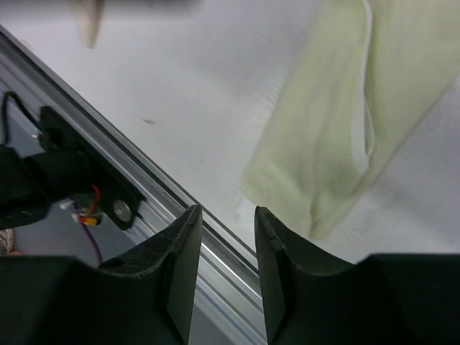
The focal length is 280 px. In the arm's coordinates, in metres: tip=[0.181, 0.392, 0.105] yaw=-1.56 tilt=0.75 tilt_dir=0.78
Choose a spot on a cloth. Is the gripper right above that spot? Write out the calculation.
Cloth: at (381, 59)
Going straight down, the gripper lands at: (291, 159)
Offset right in the image ≈ 0.053 m
Offset up in the image ≈ 0.074 m
Image right, in the arm's axes = (cos(yaw), sin(yaw)) = (cos(-1.56), sin(-1.56)) = (0.011, -1.000)
Image up, in the arm's axes = (-sin(yaw), cos(yaw)) = (1.000, 0.011)
Move = offset right × image right + offset up × image up = 0.053 × (0.011, -1.000) + 0.074 × (1.000, 0.011) = (0.075, -0.052) m
Goal = tip + move = (0.181, 0.392) + (0.075, -0.052) = (0.256, 0.340) m
Distance to move = √(0.075² + (-0.052)²) = 0.091 m
Lined up (within 0.02 m)? 0.091 ≥ 0.02, so no
